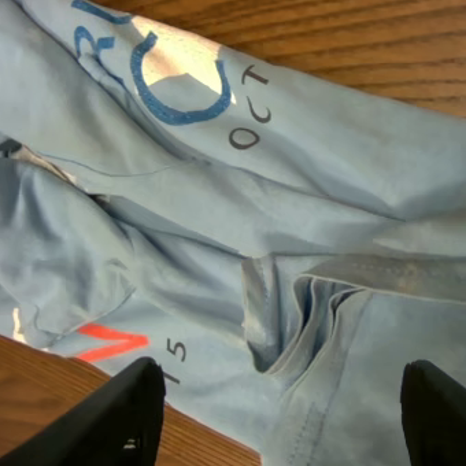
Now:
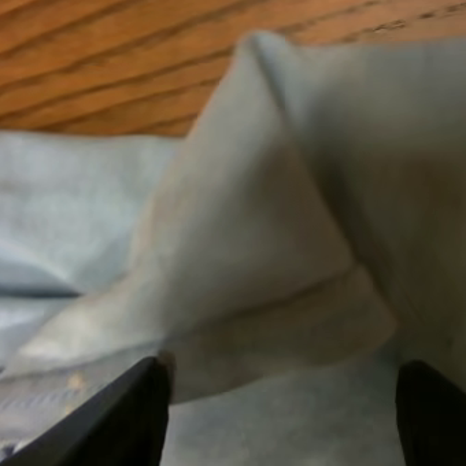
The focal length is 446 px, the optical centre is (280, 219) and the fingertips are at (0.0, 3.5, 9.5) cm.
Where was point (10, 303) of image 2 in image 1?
[353, 210]
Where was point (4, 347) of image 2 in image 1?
[336, 238]
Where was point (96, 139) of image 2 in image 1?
[449, 116]
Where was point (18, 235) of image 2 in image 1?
[374, 167]
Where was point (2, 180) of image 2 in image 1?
[371, 127]
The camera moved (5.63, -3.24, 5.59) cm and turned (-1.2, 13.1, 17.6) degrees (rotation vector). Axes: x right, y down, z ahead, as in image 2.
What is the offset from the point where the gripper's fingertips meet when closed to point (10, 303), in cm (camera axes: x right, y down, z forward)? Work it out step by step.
Same point in image 1: (353, 210)
Lens distortion: small
Corrected for the turn = (353, 210) rotated by (1.2, -13.1, -17.6) degrees = (244, 195)
Parallax in x = 244 - 10 = 234 px
Pixels from centre = 244 - 280 = -36 px
Depth = (focal length · move right - pixels from centre · move ahead) / parallax = (446 · 5.63 - (-36) · 5.59) / 234 = (2510.98 - (-201.24)) / 234 = 2712.22 / 234 = 11.6 cm
Right of the camera = (x - centre x) · depth / focal length = (10 - 280) · 11.6 / 446 = -7.0 cm
Down from the camera = (y - centre y) · depth / focal length = (303 - 219) · 11.6 / 446 = 2.2 cm
Offset = (right, down, depth) - fingertips = (-7.0, 2.2, 11.6) - (0.0, 3.5, 9.5) = (-7.0, -1.3, 2.1) cm
Would closing now pinch that exact spot? no
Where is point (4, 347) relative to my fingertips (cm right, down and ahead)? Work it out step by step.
Same point in image 1: (336, 238)
Lens distortion: small
Corrected for the turn = (336, 238) rotated by (1.2, -13.1, -17.6) degrees = (237, 227)
Parallax in x = 237 - 4 = 233 px
Pixels from centre = 237 - 280 = -43 px
Depth = (focal length · move right - pixels from centre · move ahead) / parallax = (446 · 5.63 - (-43) · 5.59) / 233 = (2510.98 - (-240.37)) / 233 = 2751.35 / 233 = 11.8 cm
Right of the camera = (x - centre x) · depth / focal length = (4 - 280) · 11.8 / 446 = -7.3 cm
Down from the camera = (y - centre y) · depth / focal length = (347 - 219) · 11.8 / 446 = 3.4 cm
Offset = (right, down, depth) - fingertips = (-7.3, 3.4, 11.8) - (0.0, 3.5, 9.5) = (-7.3, -0.1, 2.3) cm
Would closing now pinch that exact spot? no
